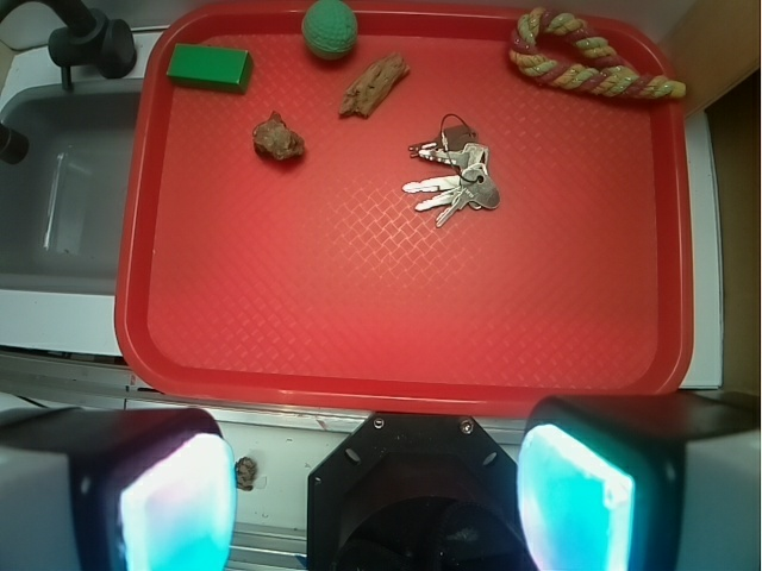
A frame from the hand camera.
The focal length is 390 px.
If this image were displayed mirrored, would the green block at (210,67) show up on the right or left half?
Right.
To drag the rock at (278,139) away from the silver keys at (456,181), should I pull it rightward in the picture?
No.
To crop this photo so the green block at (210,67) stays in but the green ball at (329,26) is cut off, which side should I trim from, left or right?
Right.
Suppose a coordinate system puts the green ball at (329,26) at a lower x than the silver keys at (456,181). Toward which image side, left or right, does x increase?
Right.
